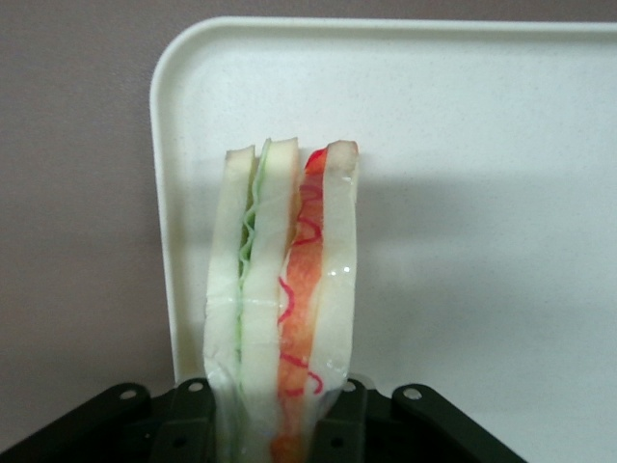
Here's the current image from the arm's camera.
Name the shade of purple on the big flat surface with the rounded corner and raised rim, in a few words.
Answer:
It's not purple; it's white.
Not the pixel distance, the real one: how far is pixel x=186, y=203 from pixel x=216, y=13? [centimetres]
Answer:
8.2 cm
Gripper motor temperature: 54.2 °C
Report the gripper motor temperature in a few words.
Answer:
54.2 °C
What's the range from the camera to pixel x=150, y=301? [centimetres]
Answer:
18.7 cm
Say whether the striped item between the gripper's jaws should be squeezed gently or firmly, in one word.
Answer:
Gently
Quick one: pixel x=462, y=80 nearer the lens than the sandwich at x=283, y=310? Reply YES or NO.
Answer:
NO
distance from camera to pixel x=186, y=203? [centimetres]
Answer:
17.1 cm
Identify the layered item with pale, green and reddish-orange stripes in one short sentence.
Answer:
It is a wrapped sandwich.
